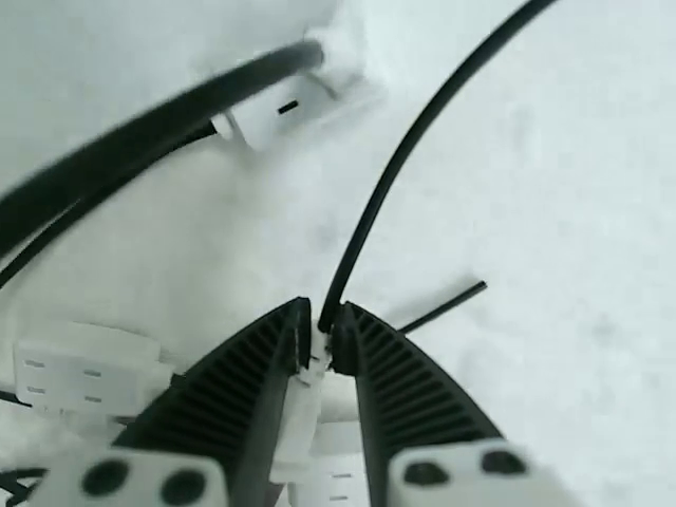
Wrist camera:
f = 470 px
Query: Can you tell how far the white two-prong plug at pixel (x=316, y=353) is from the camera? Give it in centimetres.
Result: approximately 13.4 cm
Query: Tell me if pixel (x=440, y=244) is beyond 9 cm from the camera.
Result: yes
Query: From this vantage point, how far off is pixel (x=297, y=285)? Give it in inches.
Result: approximately 7.2 in
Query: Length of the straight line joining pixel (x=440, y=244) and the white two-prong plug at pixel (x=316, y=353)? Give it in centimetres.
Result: approximately 6.6 cm
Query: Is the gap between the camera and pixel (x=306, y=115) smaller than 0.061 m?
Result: no
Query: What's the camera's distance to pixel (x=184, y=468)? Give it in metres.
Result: approximately 0.073 m
